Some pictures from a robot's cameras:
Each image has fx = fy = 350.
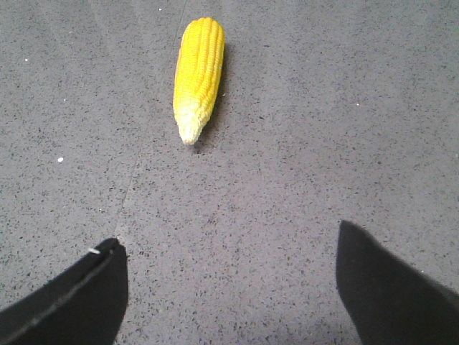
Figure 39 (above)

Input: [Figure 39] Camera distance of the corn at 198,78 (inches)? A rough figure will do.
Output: 14 inches
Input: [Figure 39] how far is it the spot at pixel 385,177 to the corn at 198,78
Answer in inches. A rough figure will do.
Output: 8 inches
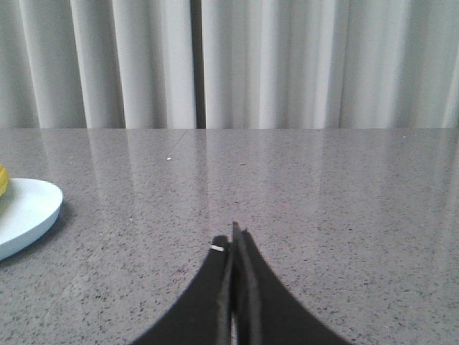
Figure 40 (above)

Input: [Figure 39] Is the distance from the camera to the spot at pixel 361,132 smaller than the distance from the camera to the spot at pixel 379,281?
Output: No
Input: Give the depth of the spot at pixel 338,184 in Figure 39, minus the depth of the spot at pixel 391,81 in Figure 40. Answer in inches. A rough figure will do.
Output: -14 inches
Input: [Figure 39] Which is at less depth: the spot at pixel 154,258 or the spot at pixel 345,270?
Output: The spot at pixel 345,270
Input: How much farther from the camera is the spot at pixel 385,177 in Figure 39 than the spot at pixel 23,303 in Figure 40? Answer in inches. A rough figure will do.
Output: 3 inches
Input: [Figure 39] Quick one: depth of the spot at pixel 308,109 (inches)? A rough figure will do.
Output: 15 inches
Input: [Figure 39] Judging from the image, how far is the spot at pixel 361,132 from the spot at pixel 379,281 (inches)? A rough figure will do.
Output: 12 inches
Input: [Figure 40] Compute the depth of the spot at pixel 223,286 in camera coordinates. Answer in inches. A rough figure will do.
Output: 3 inches
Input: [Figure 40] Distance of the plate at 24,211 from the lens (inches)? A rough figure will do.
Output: 15 inches
